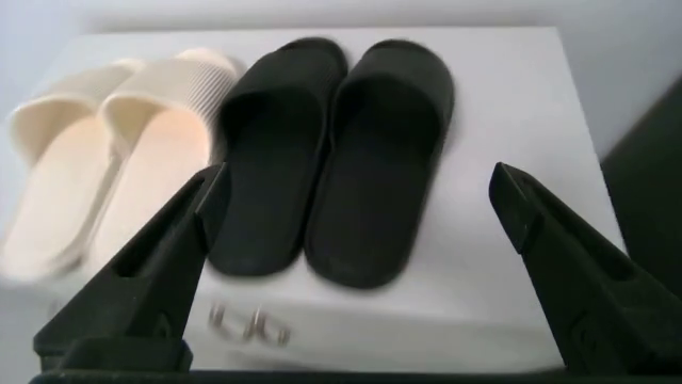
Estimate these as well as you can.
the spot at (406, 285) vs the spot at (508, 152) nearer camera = the spot at (406, 285)
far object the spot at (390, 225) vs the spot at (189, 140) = the spot at (189, 140)
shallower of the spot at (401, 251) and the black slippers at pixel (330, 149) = the spot at (401, 251)
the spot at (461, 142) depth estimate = 33.2cm
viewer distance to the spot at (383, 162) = 31.6cm
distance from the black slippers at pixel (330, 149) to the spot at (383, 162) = 5.3cm
